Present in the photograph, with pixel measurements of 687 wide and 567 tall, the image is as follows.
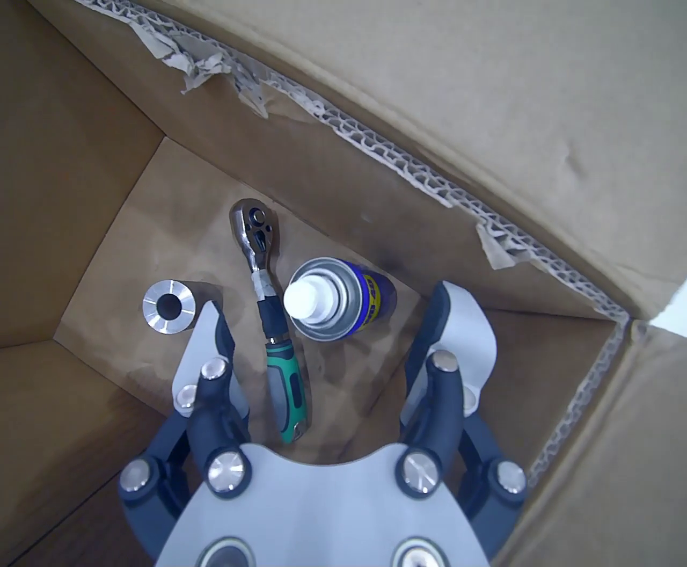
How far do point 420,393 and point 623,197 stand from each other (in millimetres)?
86

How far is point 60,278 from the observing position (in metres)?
0.197

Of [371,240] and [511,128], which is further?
[371,240]

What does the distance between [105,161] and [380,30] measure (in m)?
0.220

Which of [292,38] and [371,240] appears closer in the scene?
[292,38]

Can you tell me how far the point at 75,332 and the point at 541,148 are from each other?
33.9cm

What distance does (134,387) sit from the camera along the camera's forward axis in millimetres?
220

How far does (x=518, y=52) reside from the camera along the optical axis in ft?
0.239

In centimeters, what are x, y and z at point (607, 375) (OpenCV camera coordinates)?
(9.0, 3.1, 8.3)

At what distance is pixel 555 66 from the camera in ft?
0.239

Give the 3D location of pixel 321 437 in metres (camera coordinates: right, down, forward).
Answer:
(-0.018, 0.134, 0.226)

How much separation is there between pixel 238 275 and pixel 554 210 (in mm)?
214

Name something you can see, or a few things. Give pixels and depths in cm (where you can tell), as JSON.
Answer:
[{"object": "spray can", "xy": [333, 301]}, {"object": "ratchet wrench", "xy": [268, 301], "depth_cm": 19.9}]

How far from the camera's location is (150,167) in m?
0.220

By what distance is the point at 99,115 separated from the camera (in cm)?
15.8

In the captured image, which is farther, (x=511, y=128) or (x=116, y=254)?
(x=116, y=254)

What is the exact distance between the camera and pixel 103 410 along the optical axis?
0.194m

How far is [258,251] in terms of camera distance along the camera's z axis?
202 millimetres
